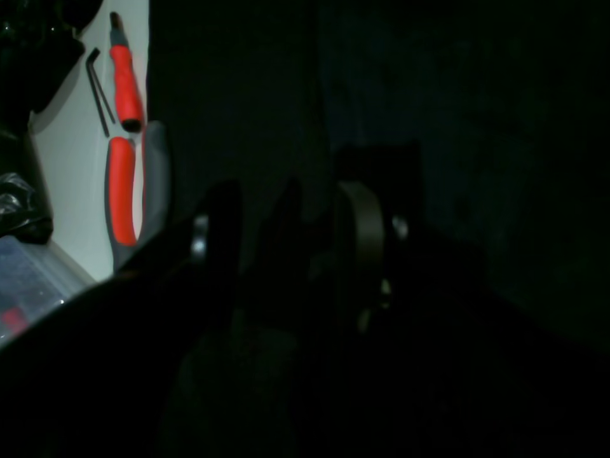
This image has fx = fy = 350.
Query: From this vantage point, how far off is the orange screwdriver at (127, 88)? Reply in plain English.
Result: From the lens, the orange screwdriver at (127, 88) is about 10.4 inches away.
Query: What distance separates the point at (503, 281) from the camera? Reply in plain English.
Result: Along the camera's viewing axis, the point at (503, 281) is 5.3 inches out.
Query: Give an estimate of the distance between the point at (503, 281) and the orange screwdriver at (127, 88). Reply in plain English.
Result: The segment joining the point at (503, 281) and the orange screwdriver at (127, 88) has a length of 11.1 inches.
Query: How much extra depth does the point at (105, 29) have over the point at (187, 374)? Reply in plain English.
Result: Compared with the point at (187, 374), the point at (105, 29) is farther from the lens by 4.1 inches.
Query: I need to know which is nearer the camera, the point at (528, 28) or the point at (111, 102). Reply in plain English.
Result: Between the point at (528, 28) and the point at (111, 102), the one that comes first in depth is the point at (528, 28).
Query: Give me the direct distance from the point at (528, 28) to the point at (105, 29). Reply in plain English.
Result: distance from the point at (528, 28) to the point at (105, 29) is roughly 13.3 inches
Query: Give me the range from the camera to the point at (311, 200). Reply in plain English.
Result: The camera sees the point at (311, 200) at a depth of 7.2 inches.
